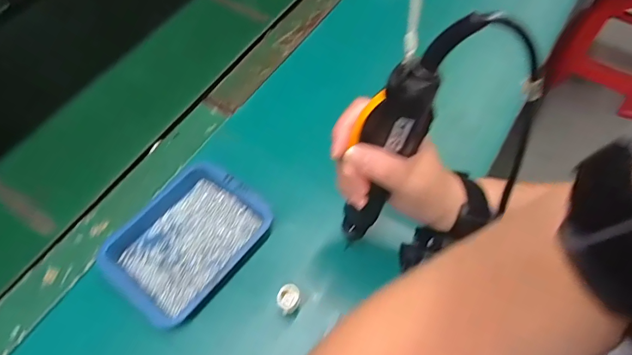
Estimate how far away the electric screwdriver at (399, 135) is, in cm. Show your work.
Edges: (436, 71), (342, 232)
True size parallel to the image plane ≈ 14.1 cm
Apparent size = √((436 - 342)² + (232 - 71)²) = 186 px
Focal length ≈ 430 px
Depth = focal length · true size / apparent size = 430 · 14.1 / 186 = 32.6 cm
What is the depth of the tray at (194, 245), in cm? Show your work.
Edges: (129, 300), (243, 186)
True size parallel to the image plane ≈ 17.0 cm
Apparent size = √((243 - 129)² + (300 - 186)²) = 161 px
Depth = focal length · true size / apparent size = 430 · 17.0 / 161 = 45.4 cm
